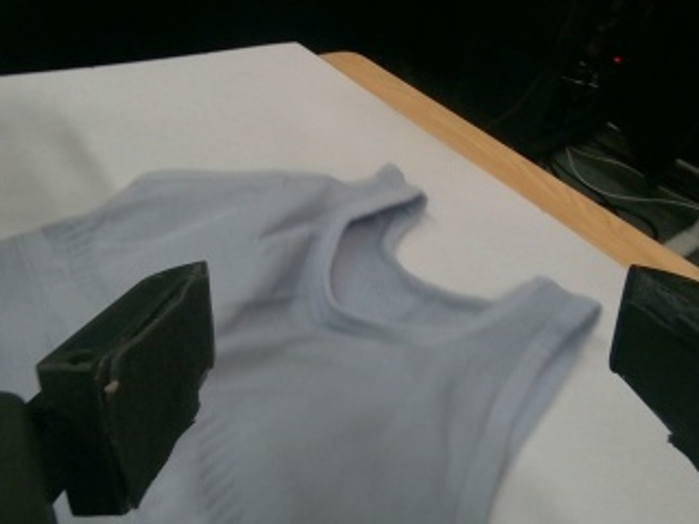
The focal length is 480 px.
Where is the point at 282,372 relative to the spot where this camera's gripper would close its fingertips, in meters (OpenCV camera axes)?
(-0.046, 0.049, 0.130)

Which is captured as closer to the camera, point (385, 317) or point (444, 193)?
point (385, 317)

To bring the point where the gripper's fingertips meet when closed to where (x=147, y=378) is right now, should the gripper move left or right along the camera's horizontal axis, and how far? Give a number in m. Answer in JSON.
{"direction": "left", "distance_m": 0.042}

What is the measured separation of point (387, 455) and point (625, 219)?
166.0 centimetres

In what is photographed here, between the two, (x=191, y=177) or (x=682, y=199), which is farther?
(x=682, y=199)

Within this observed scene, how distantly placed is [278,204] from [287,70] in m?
0.317

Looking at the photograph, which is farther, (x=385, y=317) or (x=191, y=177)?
(x=191, y=177)

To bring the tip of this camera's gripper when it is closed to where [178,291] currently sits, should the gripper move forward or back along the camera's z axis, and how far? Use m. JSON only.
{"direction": "back", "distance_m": 0.029}

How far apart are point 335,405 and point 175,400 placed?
165 mm

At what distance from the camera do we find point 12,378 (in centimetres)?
24.0

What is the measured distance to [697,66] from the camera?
146.2cm

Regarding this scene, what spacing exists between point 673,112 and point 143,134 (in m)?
1.776

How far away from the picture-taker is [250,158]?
16.46 inches

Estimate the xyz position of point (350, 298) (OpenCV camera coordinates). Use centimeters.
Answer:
(0.1, 2.3, 29.8)

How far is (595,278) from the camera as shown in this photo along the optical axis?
0.359 m

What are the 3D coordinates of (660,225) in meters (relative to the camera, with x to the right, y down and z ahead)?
(1.066, -0.123, 1.583)

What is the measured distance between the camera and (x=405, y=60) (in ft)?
5.448

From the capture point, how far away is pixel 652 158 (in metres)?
1.696

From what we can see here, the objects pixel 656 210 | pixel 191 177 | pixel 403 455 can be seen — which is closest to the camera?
pixel 403 455

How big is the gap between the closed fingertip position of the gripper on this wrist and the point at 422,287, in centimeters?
20.3

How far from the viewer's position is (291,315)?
0.882 feet

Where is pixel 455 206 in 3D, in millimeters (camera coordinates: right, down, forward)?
(91, -48, 405)

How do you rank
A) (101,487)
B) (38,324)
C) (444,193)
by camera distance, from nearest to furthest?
(101,487)
(38,324)
(444,193)

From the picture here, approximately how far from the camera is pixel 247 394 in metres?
0.230

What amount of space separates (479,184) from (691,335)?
1.244 feet

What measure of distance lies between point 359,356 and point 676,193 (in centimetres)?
196.0

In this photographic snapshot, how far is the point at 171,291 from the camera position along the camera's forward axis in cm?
8.2
